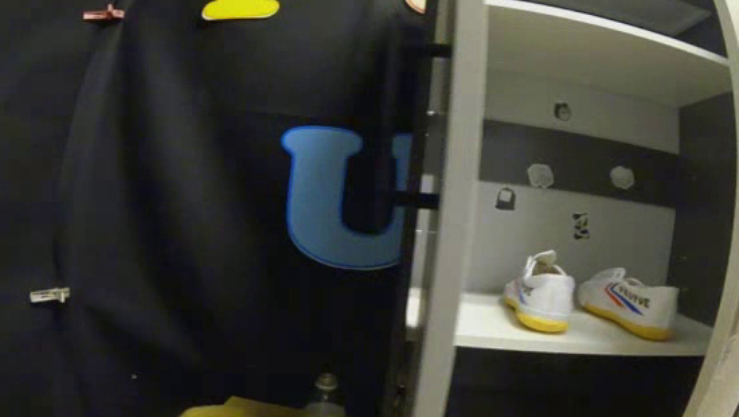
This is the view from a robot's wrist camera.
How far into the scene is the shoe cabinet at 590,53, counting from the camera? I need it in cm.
55.4 centimetres
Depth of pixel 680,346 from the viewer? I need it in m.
0.409 metres
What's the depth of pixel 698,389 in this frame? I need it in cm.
32.3 centimetres
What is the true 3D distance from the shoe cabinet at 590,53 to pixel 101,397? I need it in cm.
122.6 centimetres
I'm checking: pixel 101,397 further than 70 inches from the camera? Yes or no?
No
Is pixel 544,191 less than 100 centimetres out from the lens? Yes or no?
Yes
